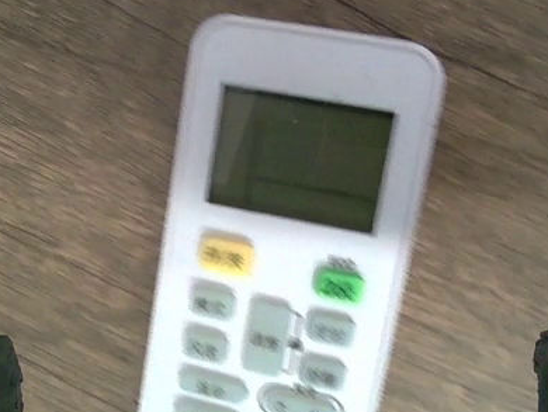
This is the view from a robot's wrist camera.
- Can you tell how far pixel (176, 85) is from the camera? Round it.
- 14cm.
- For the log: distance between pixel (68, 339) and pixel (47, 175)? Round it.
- 5cm.
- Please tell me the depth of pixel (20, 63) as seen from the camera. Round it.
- 14cm.
